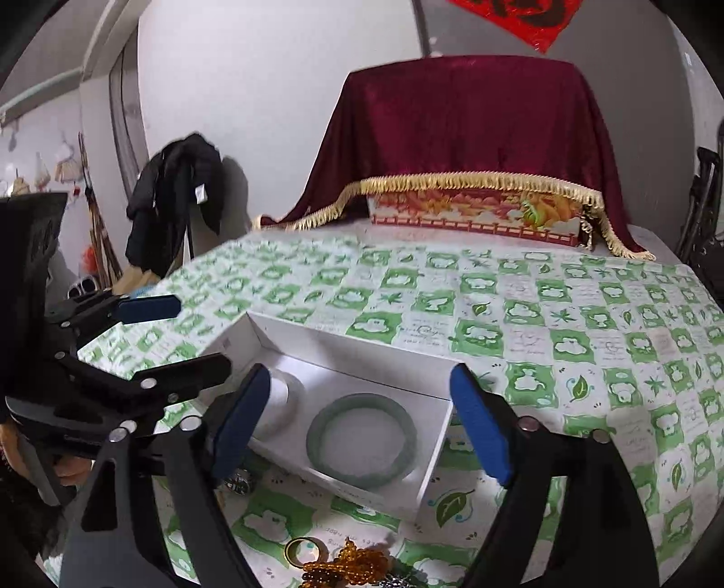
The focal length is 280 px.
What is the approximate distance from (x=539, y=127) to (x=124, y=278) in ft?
5.219

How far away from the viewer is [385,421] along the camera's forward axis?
0.177 meters

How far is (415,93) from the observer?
0.355m

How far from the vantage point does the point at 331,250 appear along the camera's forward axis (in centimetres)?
42.9

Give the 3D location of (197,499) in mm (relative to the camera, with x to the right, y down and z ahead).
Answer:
(-36, 45, 41)

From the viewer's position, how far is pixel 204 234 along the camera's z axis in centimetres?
102.7

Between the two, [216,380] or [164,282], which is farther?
[164,282]

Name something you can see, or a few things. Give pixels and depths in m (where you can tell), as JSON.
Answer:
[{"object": "red cloth", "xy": [465, 135], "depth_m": 0.360}, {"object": "green bangle", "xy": [362, 440]}, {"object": "white box", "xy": [434, 457], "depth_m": 0.111}, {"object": "gold ring", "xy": [302, 552]}]

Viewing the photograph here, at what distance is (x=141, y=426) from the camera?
0.236 ft

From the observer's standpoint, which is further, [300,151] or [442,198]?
[300,151]

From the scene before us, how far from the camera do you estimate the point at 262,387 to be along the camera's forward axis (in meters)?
0.096

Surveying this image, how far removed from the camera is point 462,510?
4.51 inches

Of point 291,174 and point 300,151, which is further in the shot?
point 291,174

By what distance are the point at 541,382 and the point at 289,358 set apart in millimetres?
214

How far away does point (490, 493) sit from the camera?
119mm

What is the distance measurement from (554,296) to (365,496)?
0.277 meters

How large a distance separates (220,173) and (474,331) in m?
1.027

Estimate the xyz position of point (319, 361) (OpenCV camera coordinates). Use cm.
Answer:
(-3.3, 5.4, 22.3)
